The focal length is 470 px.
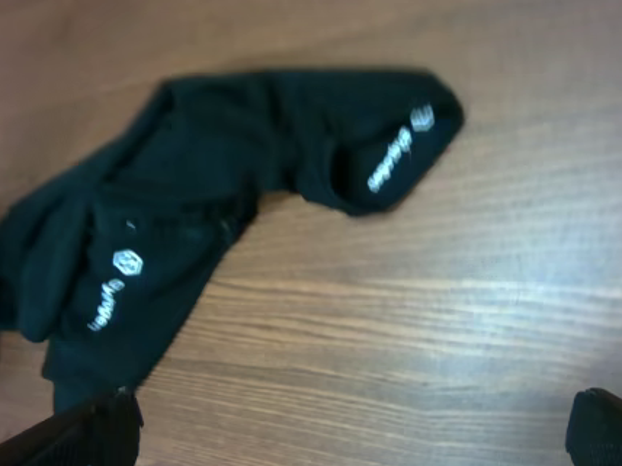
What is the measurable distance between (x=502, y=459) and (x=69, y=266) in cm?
38.6

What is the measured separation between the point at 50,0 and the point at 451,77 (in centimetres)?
55.9

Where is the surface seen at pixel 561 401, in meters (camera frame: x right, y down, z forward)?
(0.159, 0.107, 0.283)

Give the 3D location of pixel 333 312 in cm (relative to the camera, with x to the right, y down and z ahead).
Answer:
(1.9, 6.3, 37.1)

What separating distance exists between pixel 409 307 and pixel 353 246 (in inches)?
2.59

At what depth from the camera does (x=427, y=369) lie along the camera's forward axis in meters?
0.328

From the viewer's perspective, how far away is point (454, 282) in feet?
1.081

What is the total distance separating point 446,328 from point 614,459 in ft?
0.845

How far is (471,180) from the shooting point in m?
0.335

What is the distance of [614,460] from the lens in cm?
7.5

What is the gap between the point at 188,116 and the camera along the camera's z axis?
37.8cm

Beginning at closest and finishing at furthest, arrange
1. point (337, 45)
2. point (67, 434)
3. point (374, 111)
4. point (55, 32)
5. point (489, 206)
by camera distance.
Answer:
point (67, 434)
point (489, 206)
point (374, 111)
point (337, 45)
point (55, 32)

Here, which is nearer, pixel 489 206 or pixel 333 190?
pixel 489 206

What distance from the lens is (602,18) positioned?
0.309 meters

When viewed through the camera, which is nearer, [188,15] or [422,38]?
[422,38]

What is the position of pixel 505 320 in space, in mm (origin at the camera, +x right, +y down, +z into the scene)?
(132, 59, 308)

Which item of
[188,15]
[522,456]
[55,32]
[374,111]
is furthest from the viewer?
[55,32]

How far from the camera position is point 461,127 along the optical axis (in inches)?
13.59

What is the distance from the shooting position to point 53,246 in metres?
0.449

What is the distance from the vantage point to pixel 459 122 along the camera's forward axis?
0.343 m

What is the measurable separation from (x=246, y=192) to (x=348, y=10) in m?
0.188

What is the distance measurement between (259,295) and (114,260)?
0.433 feet

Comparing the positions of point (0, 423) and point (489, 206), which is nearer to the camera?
point (489, 206)
